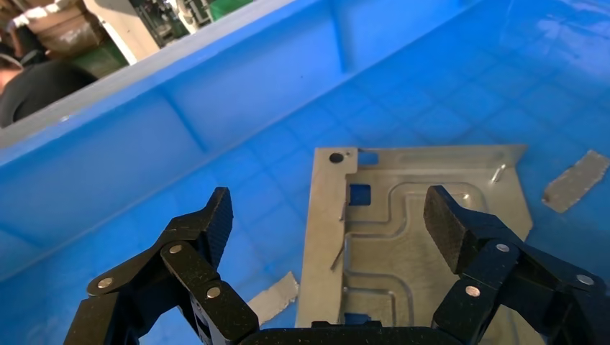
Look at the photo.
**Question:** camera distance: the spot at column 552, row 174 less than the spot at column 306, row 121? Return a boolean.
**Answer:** True

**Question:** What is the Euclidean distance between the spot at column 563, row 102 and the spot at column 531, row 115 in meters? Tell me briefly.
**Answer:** About 0.030m.

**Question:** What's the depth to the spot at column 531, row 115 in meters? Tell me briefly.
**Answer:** The camera is 0.257m from the spot at column 531, row 115.

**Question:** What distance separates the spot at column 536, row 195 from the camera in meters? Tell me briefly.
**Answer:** About 0.215m.

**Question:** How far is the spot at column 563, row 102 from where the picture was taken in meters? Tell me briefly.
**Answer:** Roughly 0.258m from the viewpoint.

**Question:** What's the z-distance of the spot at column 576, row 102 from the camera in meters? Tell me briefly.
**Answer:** That's 0.255m.

